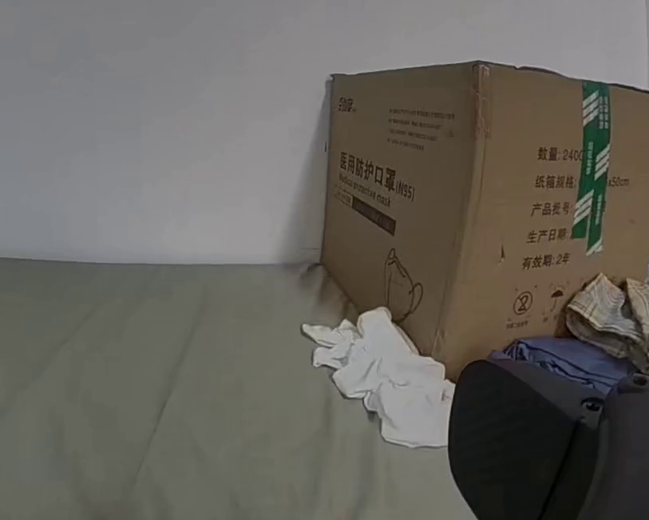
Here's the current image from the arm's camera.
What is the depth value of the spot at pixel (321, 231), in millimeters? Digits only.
1243
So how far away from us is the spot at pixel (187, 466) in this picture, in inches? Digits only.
20
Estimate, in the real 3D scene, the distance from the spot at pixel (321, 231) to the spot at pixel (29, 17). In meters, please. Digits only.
0.95
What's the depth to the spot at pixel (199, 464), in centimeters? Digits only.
51
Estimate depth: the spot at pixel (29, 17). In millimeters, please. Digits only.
807
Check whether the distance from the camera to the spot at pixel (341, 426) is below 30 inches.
yes
